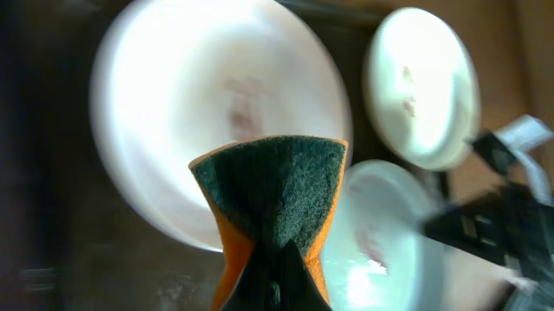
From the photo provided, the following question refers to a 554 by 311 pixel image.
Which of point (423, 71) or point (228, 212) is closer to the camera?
point (228, 212)

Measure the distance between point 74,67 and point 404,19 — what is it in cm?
31.6

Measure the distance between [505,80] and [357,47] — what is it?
474 mm

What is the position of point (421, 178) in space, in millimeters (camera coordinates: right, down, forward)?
(182, 28, 354)

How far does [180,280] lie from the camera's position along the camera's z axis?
0.179 m

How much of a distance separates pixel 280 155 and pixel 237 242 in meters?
0.031

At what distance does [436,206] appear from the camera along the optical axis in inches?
14.52

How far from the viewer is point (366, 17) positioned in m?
0.315

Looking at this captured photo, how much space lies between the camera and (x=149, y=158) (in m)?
0.172

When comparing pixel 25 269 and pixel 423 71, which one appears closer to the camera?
pixel 25 269

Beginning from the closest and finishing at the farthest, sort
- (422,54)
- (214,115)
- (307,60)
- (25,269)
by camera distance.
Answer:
1. (25,269)
2. (214,115)
3. (307,60)
4. (422,54)

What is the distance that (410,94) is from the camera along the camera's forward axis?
0.329 meters

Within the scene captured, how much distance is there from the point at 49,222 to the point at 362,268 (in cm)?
25.0

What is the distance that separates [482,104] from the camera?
49.1cm

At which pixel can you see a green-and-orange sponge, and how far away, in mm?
[270, 200], 90 mm

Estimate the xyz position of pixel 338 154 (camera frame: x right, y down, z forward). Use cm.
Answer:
(2.2, -0.1, 10.3)

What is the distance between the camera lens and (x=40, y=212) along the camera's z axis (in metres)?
0.142

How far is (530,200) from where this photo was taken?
10.32 inches
